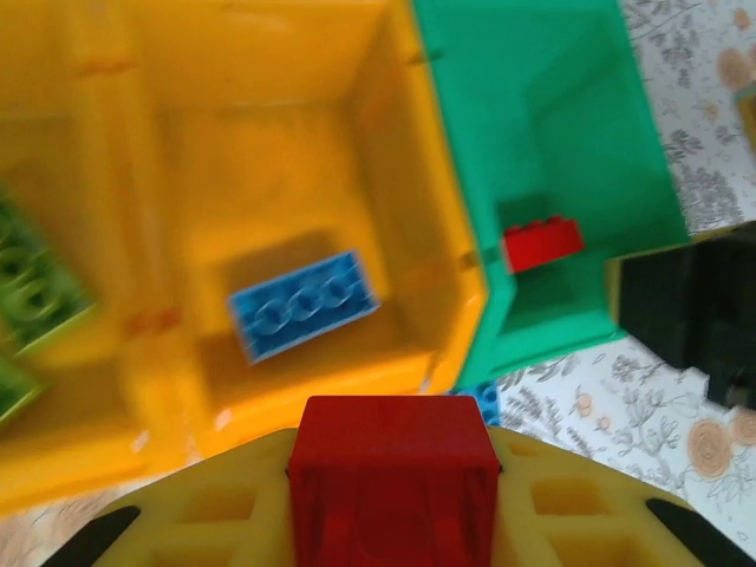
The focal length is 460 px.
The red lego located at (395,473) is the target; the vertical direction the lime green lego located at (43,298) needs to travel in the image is down.
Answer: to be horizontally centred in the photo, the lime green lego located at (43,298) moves right.
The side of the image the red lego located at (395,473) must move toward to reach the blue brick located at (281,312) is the left.
